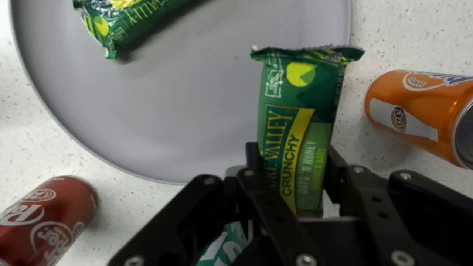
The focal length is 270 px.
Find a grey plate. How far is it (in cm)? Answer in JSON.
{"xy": [156, 111], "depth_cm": 24.2}
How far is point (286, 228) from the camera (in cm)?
8.1
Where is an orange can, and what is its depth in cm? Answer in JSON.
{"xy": [418, 101], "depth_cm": 18.5}
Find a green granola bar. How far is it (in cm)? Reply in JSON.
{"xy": [304, 71], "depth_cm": 12.6}
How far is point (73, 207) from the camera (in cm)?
22.9
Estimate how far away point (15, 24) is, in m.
0.207
